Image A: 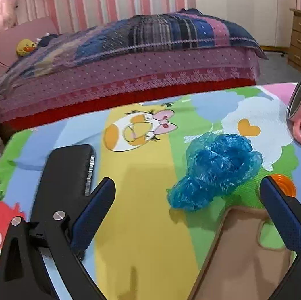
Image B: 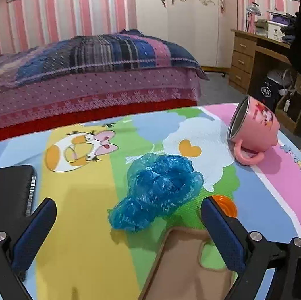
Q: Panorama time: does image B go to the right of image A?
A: Yes
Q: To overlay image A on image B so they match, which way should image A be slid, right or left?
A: Left
